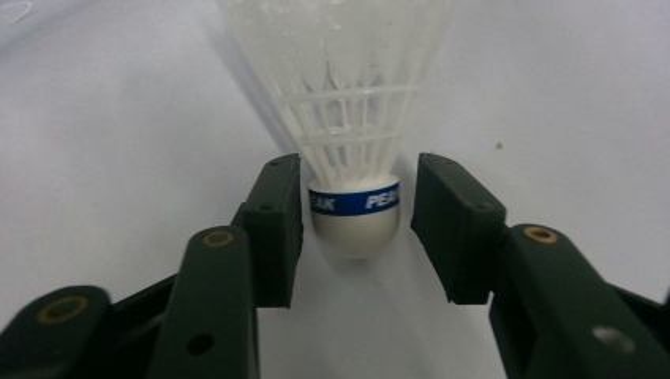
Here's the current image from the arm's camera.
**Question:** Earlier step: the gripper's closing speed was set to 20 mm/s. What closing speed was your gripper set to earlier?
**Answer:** The closing speed was set to 20 mm/s.

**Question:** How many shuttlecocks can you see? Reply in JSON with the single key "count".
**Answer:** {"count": 1}

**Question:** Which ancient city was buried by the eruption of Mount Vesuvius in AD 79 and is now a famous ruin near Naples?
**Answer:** Pompeii

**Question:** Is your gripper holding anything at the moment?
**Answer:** No, the jaws are open with a gap on each side of the object between them.

**Question:** Need the closer of the shuttlecock near x=353, y=209 and the surface at x=455, y=326 to the camera.
**Answer:** The shuttlecock near x=353, y=209.

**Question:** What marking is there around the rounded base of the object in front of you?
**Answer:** It has a blue band with white capital lettering on it.

